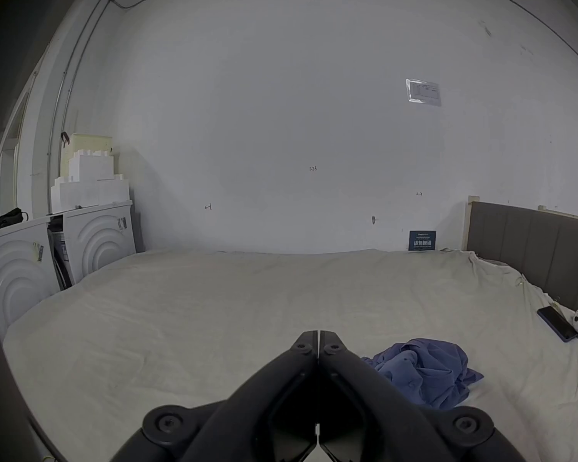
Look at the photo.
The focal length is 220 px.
[request] Point [182, 214] and point [505, 245]: distance (millimetres)? A rough figure will do.
[reply] 1791 mm
[request] Using depth, how far is point [456, 81] from point [261, 379] (millimetres)? A rough figure will do.
[reply] 1656 mm
[request] Range to point [261, 379] (millimetres)? A rough figure will do.
[reply] 64 mm
